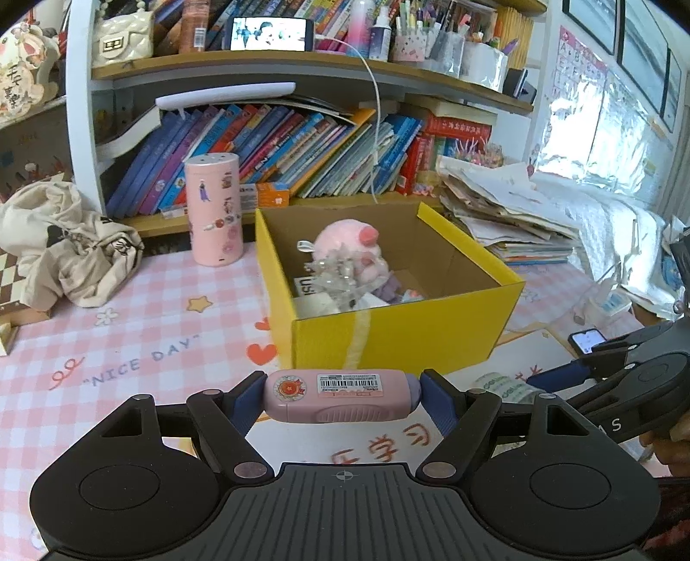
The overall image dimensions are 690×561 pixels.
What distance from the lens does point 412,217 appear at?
45.9 cm

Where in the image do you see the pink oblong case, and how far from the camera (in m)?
(340, 395), 0.132 m

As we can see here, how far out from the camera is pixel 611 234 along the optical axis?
3.755ft

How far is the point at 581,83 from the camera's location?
90.5 cm

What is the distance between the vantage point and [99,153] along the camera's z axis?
14.64 inches

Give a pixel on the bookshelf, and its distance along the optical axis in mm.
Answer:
[302,146], 567 mm

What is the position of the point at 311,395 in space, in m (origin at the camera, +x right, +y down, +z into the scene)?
(-0.015, 0.041, 0.131)

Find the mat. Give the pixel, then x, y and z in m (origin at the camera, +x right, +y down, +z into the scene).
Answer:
(142, 328), at (-0.258, 0.038, 0.347)

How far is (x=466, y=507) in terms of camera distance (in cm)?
4.8

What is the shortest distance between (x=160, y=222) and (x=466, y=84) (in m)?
0.65

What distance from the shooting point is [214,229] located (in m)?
0.43

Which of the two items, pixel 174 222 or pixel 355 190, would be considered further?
pixel 355 190

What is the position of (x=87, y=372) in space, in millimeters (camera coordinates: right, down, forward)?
(-299, 86, 276)

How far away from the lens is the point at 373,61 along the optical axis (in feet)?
1.44

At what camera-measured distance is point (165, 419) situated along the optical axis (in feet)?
0.27

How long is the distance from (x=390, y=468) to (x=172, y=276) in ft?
1.55

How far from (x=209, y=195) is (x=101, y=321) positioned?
0.762 ft

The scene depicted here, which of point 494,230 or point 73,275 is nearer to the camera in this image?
point 73,275

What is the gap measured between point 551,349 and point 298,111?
1.913 feet

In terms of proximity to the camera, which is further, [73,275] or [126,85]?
[126,85]
